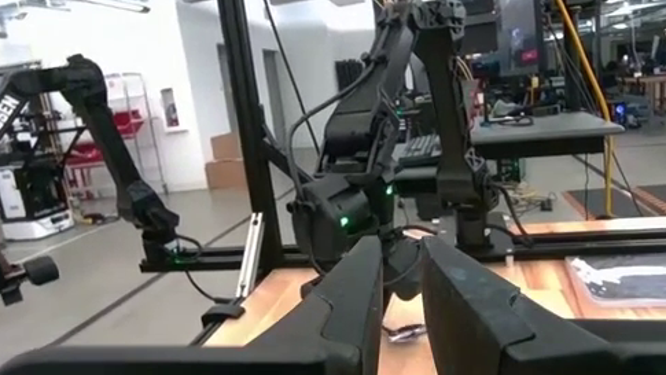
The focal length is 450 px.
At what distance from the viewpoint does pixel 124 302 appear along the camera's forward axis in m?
3.123

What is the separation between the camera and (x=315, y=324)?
0.065 m

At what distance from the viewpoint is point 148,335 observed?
8.678 feet

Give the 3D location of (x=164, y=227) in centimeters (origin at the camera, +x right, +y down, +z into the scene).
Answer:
(-32.0, 7.5, 87.0)

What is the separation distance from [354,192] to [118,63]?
596.4 cm

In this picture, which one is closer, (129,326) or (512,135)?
(512,135)

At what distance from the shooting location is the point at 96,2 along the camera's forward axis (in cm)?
528.3

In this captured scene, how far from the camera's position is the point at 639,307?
525 mm

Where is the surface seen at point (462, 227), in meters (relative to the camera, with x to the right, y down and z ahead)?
(0.219, 0.067, 0.740)

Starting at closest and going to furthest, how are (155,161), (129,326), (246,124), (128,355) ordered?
(128,355), (246,124), (129,326), (155,161)

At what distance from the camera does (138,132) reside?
570.5 cm

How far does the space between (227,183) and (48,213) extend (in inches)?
74.25

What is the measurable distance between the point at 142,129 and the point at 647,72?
6123 millimetres

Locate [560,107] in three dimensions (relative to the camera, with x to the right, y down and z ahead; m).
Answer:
(0.786, -0.274, 1.465)

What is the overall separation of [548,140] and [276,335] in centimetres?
119.1

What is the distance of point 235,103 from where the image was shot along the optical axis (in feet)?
2.544

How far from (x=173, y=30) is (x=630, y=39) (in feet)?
17.814

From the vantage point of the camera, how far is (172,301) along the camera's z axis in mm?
3048

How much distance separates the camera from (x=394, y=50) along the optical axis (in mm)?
524

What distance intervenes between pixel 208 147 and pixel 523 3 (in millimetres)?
5157

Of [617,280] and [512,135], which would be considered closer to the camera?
[617,280]

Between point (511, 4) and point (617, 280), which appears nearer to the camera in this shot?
point (617, 280)

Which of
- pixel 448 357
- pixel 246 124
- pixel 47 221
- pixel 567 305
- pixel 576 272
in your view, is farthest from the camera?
pixel 47 221
